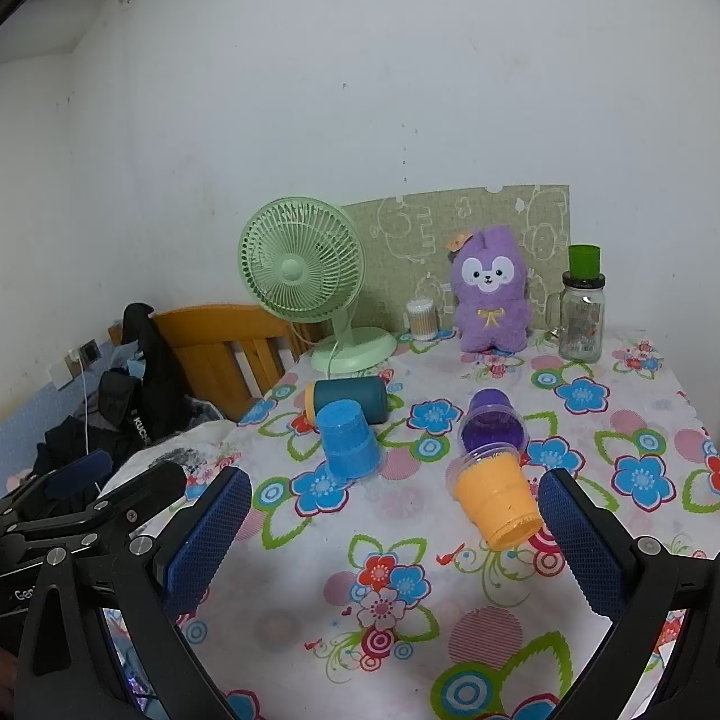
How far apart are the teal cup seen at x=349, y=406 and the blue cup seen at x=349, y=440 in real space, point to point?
~41mm
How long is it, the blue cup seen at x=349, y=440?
~93mm
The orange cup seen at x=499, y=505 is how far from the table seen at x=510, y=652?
~129mm
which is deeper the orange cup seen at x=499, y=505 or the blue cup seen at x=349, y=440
the blue cup
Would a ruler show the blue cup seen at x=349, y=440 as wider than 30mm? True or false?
true
